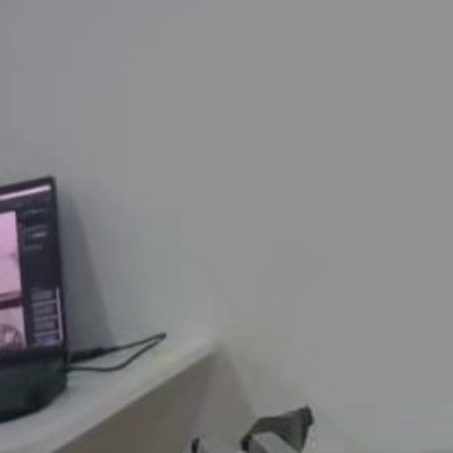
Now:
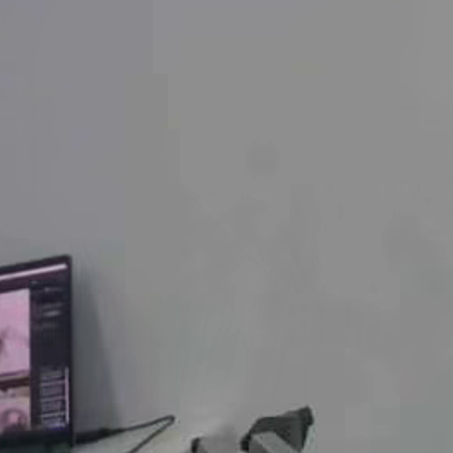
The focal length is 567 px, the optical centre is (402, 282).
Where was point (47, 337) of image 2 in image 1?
[35, 258]
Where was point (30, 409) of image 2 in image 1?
[24, 328]
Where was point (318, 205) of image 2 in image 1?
[301, 120]
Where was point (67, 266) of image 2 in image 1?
[52, 188]
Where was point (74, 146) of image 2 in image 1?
[51, 65]
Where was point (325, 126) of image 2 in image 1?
[305, 38]
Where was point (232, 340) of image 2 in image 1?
[220, 258]
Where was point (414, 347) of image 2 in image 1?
[399, 261]
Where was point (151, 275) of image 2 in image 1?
[137, 196]
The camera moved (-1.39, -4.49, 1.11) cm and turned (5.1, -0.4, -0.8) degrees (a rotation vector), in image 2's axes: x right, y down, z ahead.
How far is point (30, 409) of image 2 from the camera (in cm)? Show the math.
Same point in image 1: (24, 328)
Lens distortion: too large to triangulate
Depth by eye ≈ 72.9 cm
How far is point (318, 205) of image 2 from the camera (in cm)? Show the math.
Same point in image 1: (301, 120)
Lens distortion: small
With the camera's turn undone = (301, 120) rotated by (-5.1, 0.4, 0.8) degrees = (309, 172)
Parallax in y = 172 - 205 = -33 px
Pixels from centre = 172 - 282 = -110 px
Depth = (focal length · move down - pixels from centre · move ahead) / parallax = (567 · (-4.49) - (-110) · 1.11) / (-33) = (-2545.83 - (-122.1)) / (-33) = -2423.73 / (-33) = 73.4 cm
